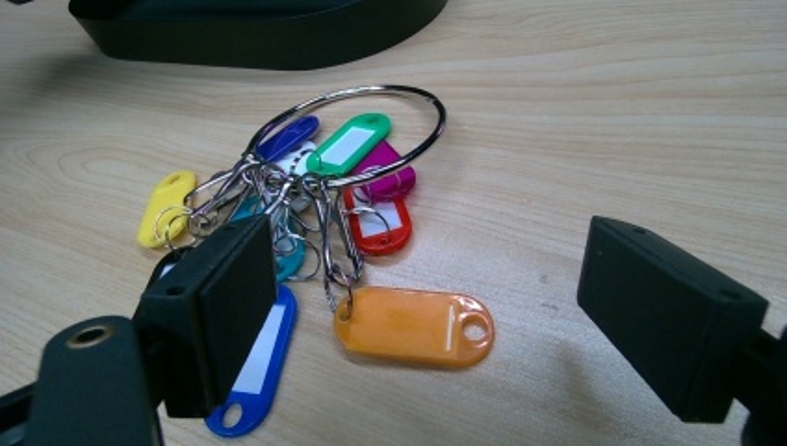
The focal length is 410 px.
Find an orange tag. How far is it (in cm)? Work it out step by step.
Pixel: (414, 326)
Opposite edges: (334, 319), (493, 333)
Span in pixels = √((493 − 334)² + (333 − 319)²) = 160 px
True span ≈ 4.8 cm
Distance = focal length × true span / span in pixels = 410 × 4.8 / 160 = 12.3 cm
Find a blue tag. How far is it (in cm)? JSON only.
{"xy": [253, 394], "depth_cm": 11.7}
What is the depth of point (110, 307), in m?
0.151
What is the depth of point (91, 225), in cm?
18.3
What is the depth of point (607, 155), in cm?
15.1
